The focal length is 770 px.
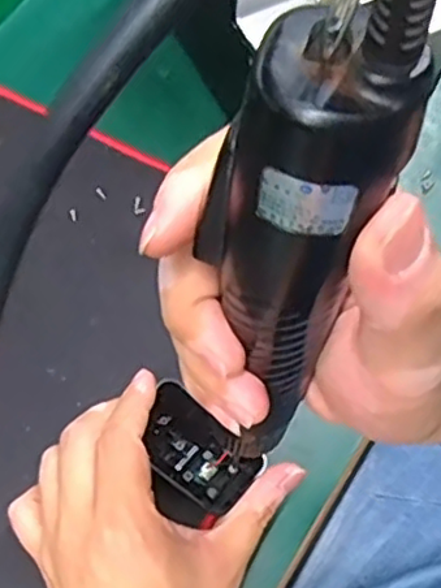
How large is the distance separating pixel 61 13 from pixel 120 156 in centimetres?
11.1

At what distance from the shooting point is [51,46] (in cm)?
51.6

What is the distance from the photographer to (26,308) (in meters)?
0.438

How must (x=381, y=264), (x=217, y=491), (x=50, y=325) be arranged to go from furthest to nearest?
(x=50, y=325) → (x=217, y=491) → (x=381, y=264)

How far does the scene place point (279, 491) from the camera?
1.204ft

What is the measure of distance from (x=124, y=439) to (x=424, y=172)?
26.8cm

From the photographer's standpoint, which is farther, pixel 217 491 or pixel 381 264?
pixel 217 491

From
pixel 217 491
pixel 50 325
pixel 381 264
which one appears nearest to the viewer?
pixel 381 264

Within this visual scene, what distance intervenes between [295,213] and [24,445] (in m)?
0.277

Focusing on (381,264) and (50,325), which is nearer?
(381,264)

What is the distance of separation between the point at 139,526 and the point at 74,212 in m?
0.213

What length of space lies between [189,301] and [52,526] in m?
0.174

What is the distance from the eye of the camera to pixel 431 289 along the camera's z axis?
0.629ft

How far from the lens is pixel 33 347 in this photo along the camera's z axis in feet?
1.410

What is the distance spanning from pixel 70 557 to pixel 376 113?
0.254m

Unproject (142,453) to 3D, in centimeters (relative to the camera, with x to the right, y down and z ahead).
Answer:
(-3.6, 7.4, 34.7)

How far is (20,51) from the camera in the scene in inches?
20.00

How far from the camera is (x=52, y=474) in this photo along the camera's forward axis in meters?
0.363

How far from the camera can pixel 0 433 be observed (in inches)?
15.94

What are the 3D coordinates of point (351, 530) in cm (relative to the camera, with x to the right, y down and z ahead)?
(9.4, 17.0, 54.4)

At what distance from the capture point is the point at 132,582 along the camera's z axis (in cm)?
32.0

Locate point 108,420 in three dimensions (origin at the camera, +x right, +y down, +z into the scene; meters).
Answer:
(-0.054, 0.061, 0.363)
